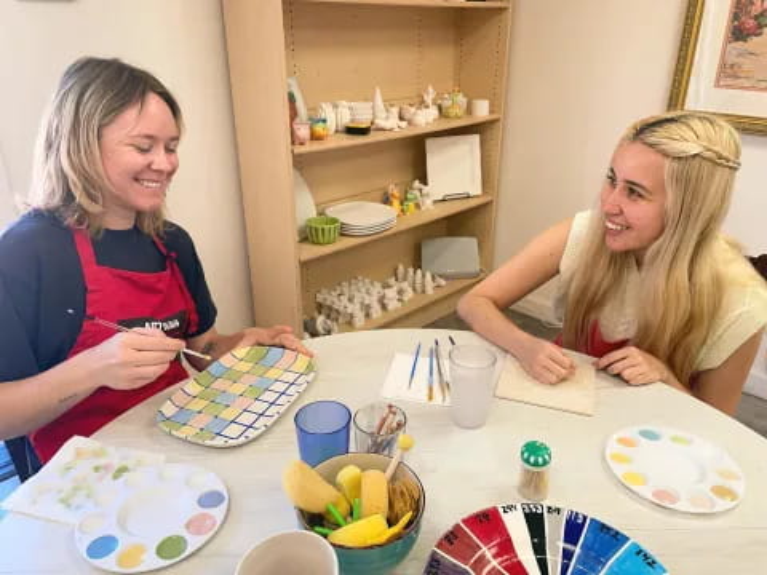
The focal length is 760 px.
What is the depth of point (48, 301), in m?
1.351
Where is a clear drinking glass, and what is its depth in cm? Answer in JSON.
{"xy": [472, 384], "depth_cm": 125.8}
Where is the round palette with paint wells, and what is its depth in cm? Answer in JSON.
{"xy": [675, 468], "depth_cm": 118.2}
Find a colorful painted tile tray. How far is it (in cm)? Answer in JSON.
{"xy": [237, 396], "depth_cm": 134.9}
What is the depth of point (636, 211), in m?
1.508
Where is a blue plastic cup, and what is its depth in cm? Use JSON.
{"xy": [321, 430], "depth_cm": 116.9}
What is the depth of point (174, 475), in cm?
115.3
